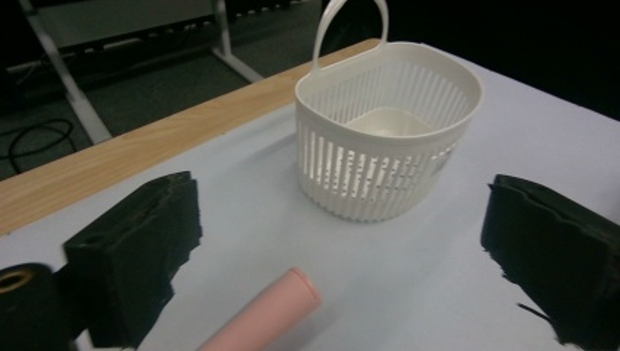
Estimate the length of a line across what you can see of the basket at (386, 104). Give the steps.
Physical size: about 17.6 cm
Edges: (318, 203), (410, 43)
Size in the image = sqrt((410 - 318)^2 + (203 - 43)^2) = 185 px
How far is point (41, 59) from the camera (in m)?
1.503
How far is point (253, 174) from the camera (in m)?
0.311
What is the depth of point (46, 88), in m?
1.531
